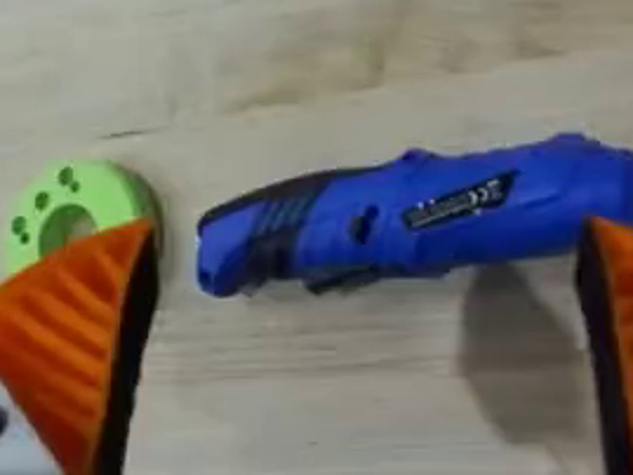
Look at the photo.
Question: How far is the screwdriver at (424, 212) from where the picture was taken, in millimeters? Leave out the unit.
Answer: 350

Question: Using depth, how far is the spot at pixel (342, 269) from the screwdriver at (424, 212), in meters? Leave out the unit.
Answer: 0.05

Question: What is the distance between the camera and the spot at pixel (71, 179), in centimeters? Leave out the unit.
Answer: 47

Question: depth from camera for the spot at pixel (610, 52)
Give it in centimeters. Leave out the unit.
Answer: 37

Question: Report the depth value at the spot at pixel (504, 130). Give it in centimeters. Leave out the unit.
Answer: 38

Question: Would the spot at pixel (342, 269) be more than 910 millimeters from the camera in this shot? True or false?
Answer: False

